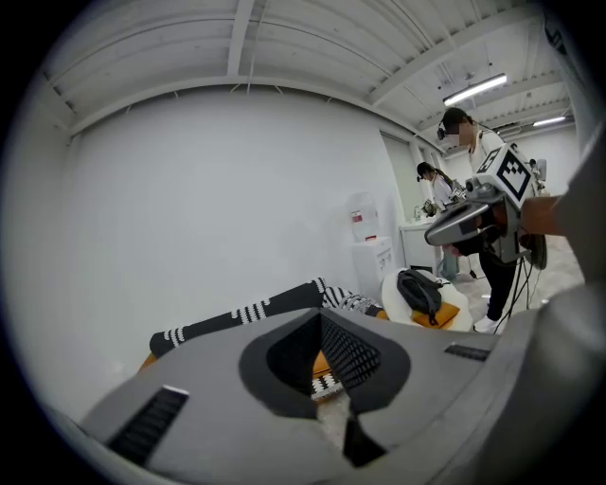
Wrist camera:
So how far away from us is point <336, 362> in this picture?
3.1 inches

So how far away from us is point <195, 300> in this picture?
31.7 inches

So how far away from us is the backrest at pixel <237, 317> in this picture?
34.4 inches

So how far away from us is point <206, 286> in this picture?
33.6 inches

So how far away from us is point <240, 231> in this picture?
38.8 inches

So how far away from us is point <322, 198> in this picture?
51.2 inches

